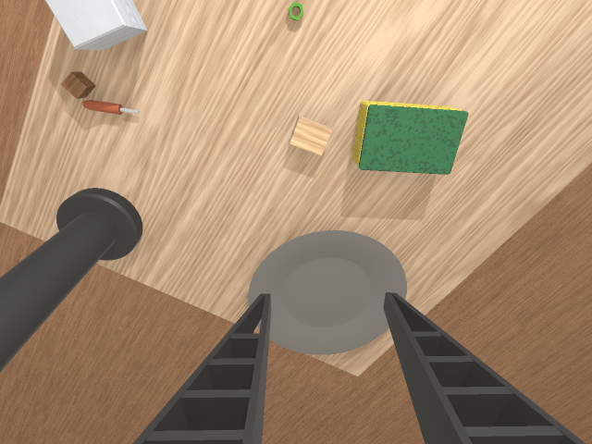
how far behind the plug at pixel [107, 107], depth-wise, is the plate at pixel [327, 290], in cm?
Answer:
approx. 13 cm
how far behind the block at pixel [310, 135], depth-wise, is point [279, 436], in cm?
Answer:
approx. 181 cm
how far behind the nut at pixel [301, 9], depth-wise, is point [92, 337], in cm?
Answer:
approx. 136 cm
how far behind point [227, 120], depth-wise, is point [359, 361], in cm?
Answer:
approx. 18 cm
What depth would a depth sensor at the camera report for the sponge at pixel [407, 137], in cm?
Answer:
approx. 31 cm
